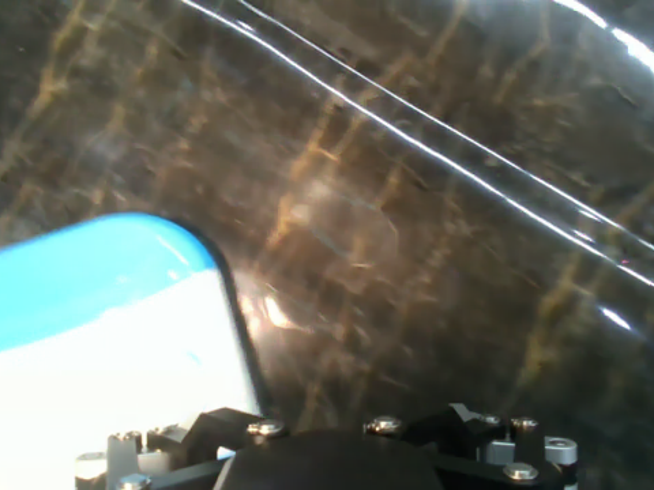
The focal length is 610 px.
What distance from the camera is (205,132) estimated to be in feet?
1.064

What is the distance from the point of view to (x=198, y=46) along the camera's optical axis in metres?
0.329

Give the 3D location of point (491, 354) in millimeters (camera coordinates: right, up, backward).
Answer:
(82, -55, -308)

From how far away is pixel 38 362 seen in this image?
0.283m

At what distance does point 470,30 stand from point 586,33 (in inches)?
2.41

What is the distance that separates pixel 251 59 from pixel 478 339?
0.188 metres

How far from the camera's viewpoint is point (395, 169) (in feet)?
1.044

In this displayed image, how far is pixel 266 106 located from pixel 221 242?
7.5 cm

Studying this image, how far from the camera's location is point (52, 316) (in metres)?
0.289

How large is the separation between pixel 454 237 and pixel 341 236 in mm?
58

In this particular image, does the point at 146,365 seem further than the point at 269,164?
No

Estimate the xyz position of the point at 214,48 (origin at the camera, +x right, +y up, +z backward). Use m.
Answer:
(-0.060, 0.105, -0.328)

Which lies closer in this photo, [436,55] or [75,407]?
[75,407]

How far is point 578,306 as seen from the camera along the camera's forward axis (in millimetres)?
308

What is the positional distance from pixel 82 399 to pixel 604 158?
0.280 meters

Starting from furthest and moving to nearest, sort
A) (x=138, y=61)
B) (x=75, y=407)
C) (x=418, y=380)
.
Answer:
(x=138, y=61), (x=418, y=380), (x=75, y=407)

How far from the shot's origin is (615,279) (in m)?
0.309

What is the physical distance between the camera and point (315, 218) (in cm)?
31.8

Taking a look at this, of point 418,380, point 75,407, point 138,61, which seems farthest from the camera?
point 138,61

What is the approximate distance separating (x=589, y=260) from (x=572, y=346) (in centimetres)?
4.4

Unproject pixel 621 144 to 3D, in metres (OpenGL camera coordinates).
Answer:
(0.153, 0.052, -0.317)

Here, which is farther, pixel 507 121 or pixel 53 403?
pixel 507 121

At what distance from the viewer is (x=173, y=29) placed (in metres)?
0.330
